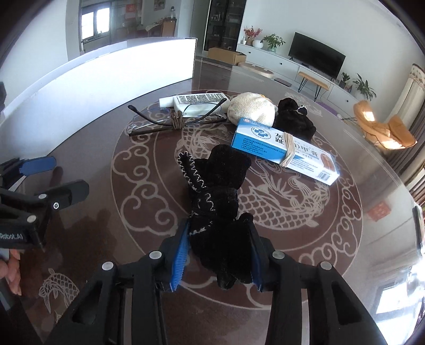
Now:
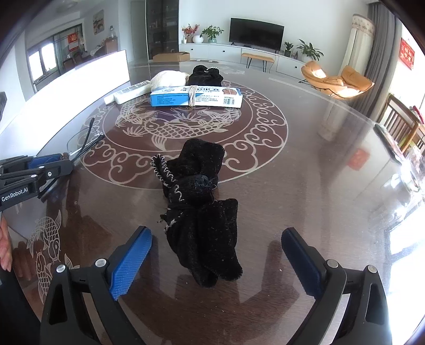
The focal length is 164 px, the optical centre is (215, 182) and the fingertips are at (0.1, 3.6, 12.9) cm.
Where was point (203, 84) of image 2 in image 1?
[298, 136]
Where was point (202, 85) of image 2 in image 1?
[297, 137]
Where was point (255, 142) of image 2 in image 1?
[338, 247]
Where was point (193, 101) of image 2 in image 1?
[287, 162]
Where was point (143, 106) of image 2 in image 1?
[215, 136]
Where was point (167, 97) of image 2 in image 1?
[257, 144]
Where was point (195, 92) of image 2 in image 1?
[294, 153]
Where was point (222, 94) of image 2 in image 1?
[321, 166]
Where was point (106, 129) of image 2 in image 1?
[159, 159]
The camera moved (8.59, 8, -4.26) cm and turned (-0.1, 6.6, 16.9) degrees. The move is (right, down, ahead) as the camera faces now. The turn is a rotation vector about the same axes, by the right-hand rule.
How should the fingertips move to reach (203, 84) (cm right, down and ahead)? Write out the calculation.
Same point in image 1: (298, 136)
Lens distortion: too large to triangulate
Depth ≈ 24.8 cm
Right of the camera ≈ -2.0 cm
Down from the camera ≈ -17.1 cm
From the fingertips = (right, down, depth) − fingertips = (-2.0, -17.1, 24.8) − (0.1, 3.6, 12.9) = (-2.1, -20.7, 11.9) cm
Between the fingers? no
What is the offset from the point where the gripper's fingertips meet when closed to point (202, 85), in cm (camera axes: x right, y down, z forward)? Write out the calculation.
Same point in image 1: (297, 137)
Lens distortion: too large to triangulate
Depth ≈ 24.9 cm
Right of the camera ≈ -2.3 cm
Down from the camera ≈ -16.9 cm
From the fingertips = (right, down, depth) − fingertips = (-2.3, -16.9, 24.9) − (0.1, 3.6, 12.9) = (-2.4, -20.5, 12.0) cm
Between the fingers? no
